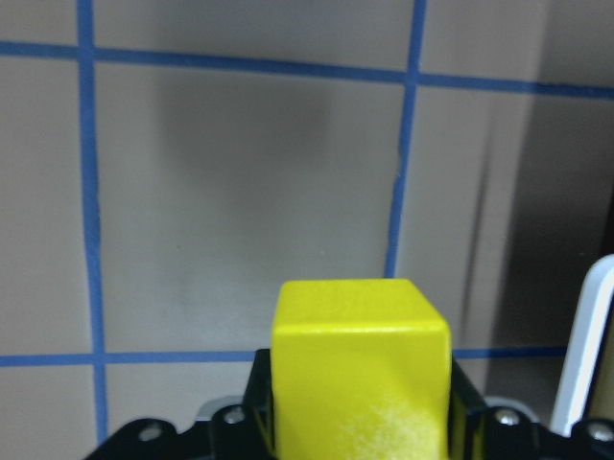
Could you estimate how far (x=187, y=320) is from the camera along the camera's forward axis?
0.364 metres

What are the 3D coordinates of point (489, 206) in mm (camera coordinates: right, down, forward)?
(154, -21, 381)

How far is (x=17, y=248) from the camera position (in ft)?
1.088

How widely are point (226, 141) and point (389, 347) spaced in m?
0.252

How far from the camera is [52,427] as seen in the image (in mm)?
368

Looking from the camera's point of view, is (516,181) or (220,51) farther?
(516,181)

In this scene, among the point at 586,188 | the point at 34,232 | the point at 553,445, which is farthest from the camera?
the point at 586,188

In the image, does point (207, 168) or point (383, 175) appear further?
point (383, 175)

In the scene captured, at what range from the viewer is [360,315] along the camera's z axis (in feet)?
0.418

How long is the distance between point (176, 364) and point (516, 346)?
30.9 cm

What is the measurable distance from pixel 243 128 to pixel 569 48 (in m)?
0.272

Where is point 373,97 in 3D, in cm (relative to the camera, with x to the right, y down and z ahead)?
(5.0, -10.4, 34.6)

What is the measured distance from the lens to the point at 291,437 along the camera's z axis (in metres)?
0.125

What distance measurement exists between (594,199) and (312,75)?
0.273m

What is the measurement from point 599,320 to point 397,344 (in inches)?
6.87

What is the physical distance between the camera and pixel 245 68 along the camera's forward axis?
12.88 inches

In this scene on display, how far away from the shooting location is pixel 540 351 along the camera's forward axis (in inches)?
16.61

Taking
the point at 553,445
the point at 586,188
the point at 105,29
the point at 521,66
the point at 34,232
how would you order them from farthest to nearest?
the point at 586,188 > the point at 521,66 > the point at 34,232 > the point at 105,29 > the point at 553,445

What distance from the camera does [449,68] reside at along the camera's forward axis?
1.146ft

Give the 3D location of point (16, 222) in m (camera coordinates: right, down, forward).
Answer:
(-0.216, -0.006, 0.328)

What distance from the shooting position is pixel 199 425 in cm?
10.9

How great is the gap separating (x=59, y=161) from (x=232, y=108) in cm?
13.1

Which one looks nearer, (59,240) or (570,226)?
(59,240)
